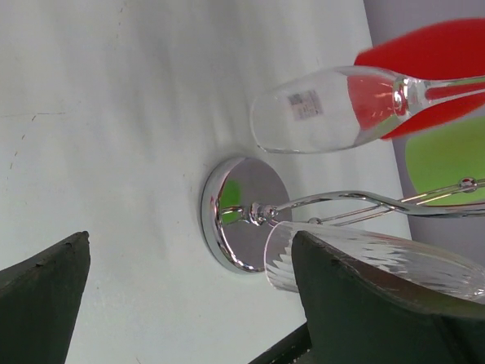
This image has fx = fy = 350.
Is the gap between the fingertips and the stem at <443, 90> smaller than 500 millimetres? Yep
